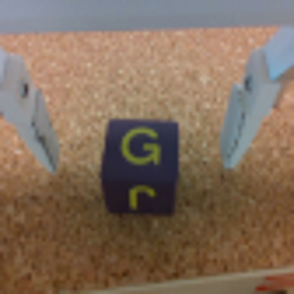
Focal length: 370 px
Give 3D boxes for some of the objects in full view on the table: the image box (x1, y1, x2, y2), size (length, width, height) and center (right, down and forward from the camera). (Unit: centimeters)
1. dark purple cube: [102, 119, 178, 214]; [3.2, 2.9, 4.5]; [-0.3, 1.3, 17.8] cm

